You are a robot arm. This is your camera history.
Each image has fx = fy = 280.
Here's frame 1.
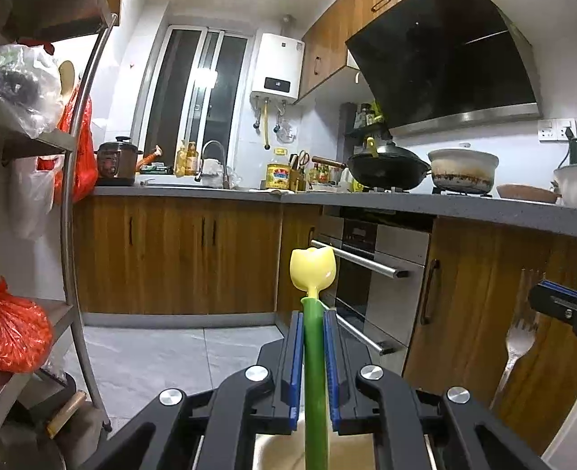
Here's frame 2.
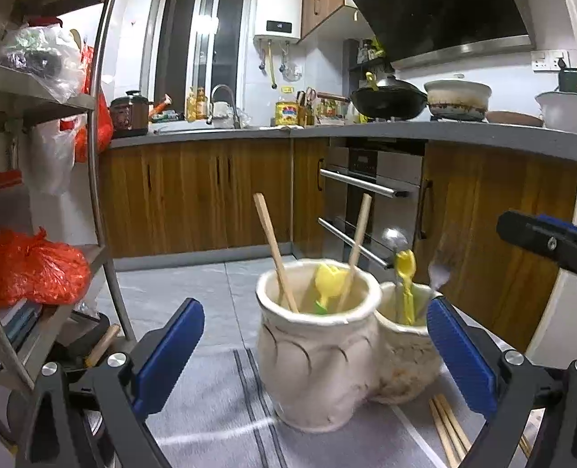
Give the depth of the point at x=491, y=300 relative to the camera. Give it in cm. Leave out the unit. 44.2
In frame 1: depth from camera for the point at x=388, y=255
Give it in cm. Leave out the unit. 69.9
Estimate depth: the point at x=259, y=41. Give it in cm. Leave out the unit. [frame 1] 183.8
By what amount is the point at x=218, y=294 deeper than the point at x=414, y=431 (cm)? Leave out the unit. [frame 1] 143.8
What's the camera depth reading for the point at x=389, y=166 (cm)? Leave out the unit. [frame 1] 100.6
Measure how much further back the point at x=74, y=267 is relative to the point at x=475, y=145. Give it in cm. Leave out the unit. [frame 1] 22.8
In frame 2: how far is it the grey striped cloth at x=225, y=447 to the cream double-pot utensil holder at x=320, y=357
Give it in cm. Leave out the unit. 12.7
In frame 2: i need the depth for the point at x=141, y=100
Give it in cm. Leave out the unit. 135.2
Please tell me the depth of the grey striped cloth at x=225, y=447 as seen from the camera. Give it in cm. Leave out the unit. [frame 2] 17.6
